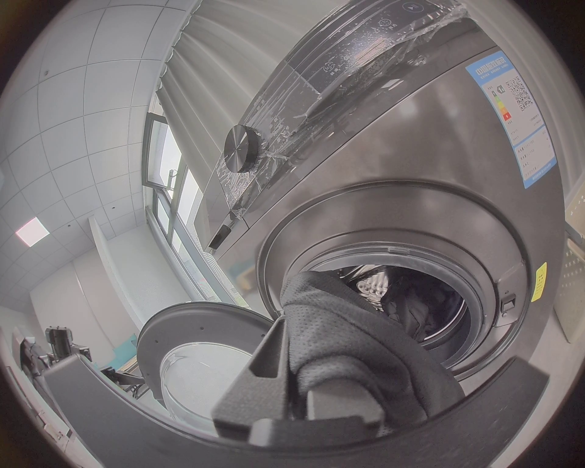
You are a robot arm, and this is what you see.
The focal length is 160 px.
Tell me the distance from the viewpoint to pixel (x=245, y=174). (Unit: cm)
19.0 cm
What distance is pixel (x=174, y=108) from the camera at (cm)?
98.1 cm
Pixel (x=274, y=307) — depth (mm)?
333 mm
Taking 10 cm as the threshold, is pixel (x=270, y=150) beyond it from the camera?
Yep
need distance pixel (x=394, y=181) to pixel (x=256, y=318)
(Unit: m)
0.337 m
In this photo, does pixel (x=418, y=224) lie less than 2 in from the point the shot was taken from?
Nope
